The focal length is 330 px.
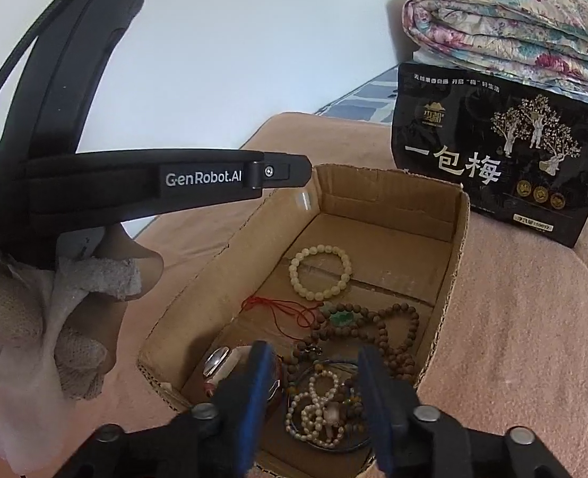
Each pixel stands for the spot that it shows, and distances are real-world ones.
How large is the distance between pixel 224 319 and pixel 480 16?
3.493 feet

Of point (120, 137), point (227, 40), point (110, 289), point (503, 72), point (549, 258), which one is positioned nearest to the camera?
point (110, 289)

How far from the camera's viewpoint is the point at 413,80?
1.023 ft

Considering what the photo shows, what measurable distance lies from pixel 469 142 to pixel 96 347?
353 millimetres

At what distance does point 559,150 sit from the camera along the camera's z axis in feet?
0.755

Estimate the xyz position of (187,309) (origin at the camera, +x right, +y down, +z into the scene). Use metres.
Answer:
(-0.083, 0.053, 0.238)

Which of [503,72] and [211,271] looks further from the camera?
[503,72]

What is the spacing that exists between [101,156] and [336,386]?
19.6cm

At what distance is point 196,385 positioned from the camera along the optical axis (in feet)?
0.770

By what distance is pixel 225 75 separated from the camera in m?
0.491

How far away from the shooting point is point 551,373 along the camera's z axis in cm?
17.3

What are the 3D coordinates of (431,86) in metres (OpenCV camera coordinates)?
(0.144, -0.167, 0.302)

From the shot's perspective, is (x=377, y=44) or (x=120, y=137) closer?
(x=120, y=137)

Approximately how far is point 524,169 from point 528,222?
0.055 meters

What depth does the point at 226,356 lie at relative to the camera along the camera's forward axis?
0.221 metres

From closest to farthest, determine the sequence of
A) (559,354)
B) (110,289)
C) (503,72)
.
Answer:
1. (110,289)
2. (559,354)
3. (503,72)

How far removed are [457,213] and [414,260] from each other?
0.197 feet

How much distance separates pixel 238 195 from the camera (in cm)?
10.9

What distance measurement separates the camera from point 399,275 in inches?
10.84

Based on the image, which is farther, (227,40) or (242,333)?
(227,40)

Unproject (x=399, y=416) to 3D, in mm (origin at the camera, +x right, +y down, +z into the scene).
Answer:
(26, 43, 69)

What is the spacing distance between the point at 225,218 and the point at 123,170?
33.4 cm

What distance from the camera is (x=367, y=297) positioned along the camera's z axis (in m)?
0.266
